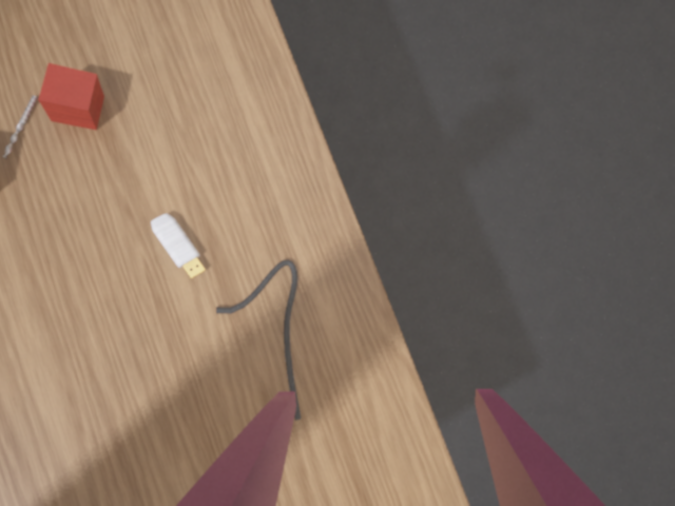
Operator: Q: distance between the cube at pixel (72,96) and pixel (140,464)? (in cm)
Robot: Around 26.8 cm.
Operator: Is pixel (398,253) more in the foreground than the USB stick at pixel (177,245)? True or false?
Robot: false
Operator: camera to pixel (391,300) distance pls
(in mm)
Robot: It's 1413 mm away.
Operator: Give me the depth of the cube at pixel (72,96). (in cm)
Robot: Looks like 34.3 cm.
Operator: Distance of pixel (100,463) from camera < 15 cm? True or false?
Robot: false
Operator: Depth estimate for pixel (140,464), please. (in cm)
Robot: Somewhere near 32.9 cm.
